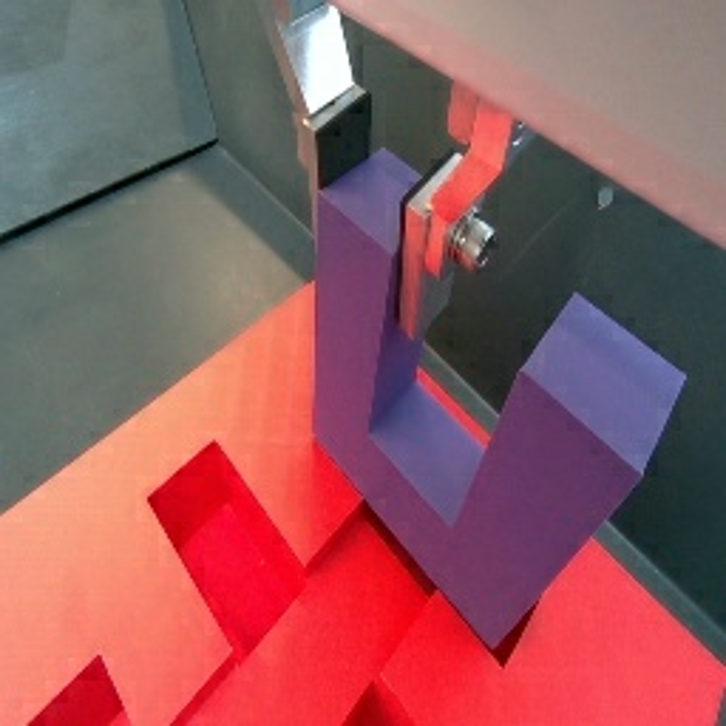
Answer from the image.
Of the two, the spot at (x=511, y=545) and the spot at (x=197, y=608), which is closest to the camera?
The spot at (x=511, y=545) sits closer.
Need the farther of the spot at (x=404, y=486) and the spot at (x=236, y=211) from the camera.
The spot at (x=236, y=211), it's more distant.
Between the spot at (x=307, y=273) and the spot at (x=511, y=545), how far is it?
Around 24.5 centimeters, point to point.
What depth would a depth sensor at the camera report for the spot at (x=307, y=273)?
I'd say 34.3 centimeters.
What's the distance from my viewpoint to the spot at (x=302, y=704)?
15.9 centimeters from the camera.
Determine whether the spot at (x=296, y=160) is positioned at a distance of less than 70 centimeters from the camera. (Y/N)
Y
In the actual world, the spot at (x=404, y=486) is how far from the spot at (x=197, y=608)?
About 8.4 centimeters, straight-line.
